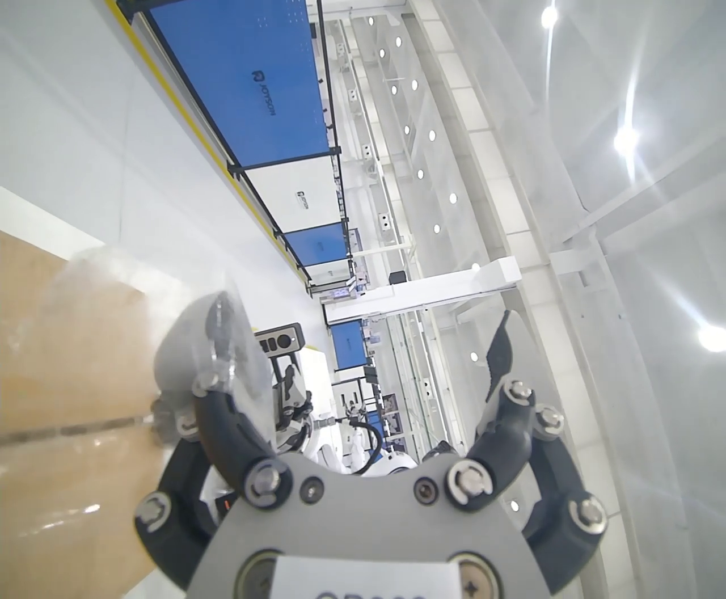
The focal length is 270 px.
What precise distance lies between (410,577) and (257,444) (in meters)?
0.047

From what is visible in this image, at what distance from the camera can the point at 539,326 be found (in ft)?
16.549

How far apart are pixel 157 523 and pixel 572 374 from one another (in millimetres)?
6370

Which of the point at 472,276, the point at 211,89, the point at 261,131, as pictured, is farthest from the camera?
the point at 472,276

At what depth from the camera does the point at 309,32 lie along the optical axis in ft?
5.511

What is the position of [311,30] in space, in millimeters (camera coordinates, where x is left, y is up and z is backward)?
(387, 1766, -1674)

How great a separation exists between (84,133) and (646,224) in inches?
219.24

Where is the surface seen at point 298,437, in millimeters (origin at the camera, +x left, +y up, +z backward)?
(83, -159, -308)

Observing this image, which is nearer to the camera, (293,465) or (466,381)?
(293,465)

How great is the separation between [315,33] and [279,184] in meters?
1.500

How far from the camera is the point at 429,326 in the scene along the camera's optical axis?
26.150 feet

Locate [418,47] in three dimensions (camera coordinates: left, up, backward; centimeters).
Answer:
(-119.5, 629.8, -645.6)

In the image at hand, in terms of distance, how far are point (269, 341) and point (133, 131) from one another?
1.830 metres

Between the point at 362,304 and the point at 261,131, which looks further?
the point at 362,304

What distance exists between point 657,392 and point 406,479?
5.820 metres

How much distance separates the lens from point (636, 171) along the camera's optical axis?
3338mm

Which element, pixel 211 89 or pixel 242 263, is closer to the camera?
pixel 211 89

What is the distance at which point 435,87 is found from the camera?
630.3 cm

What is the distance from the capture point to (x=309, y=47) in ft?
5.801

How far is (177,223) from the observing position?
65.97 inches

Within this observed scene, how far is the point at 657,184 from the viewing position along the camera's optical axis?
316.2 centimetres

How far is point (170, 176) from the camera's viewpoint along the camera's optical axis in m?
1.678

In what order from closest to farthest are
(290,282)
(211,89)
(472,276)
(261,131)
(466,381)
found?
(211,89) < (261,131) < (290,282) < (472,276) < (466,381)
